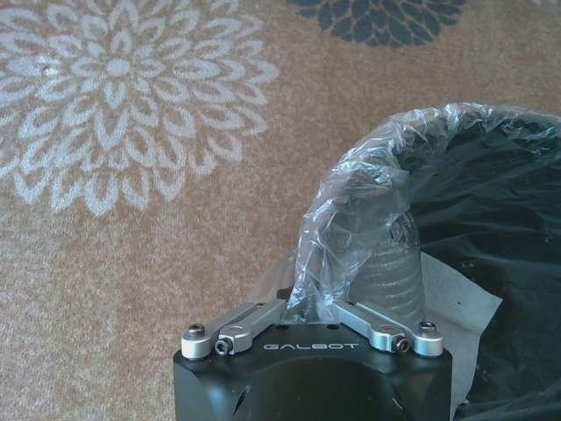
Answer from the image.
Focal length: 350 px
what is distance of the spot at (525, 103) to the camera 55.4 cm
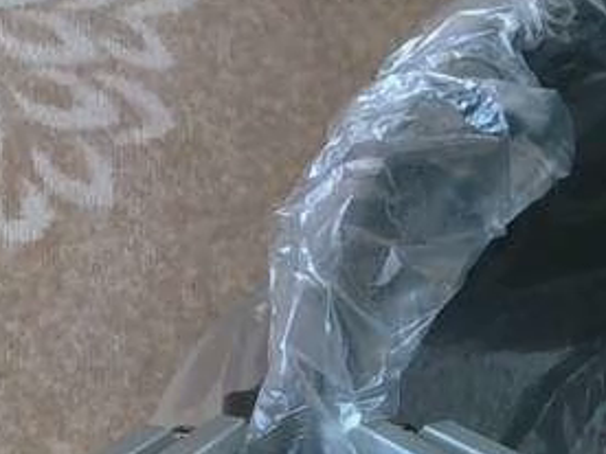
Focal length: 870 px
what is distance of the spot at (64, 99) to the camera 49.6 cm
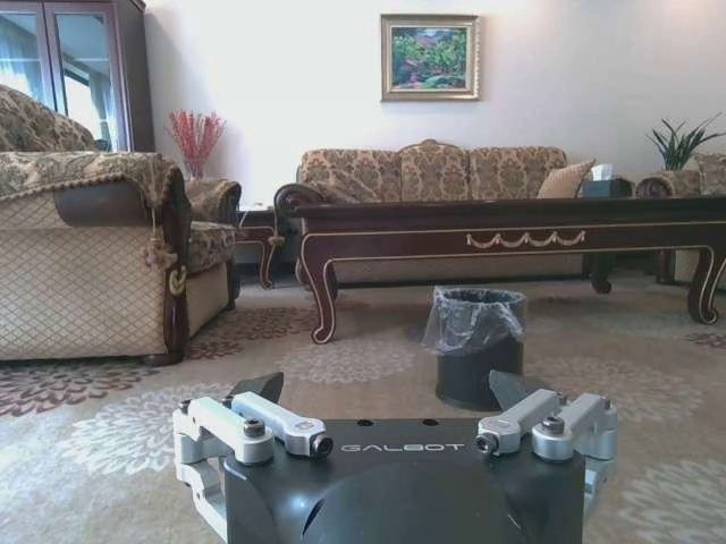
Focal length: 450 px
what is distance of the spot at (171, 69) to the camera 337.1 cm
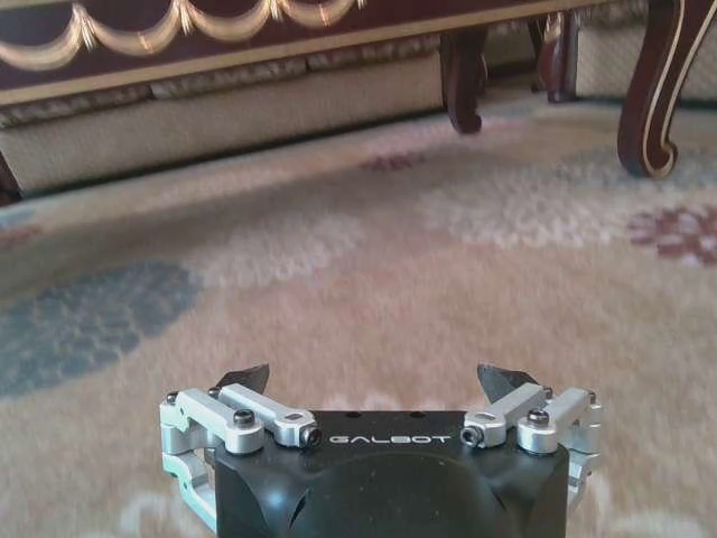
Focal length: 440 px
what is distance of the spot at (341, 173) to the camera 122.0 cm
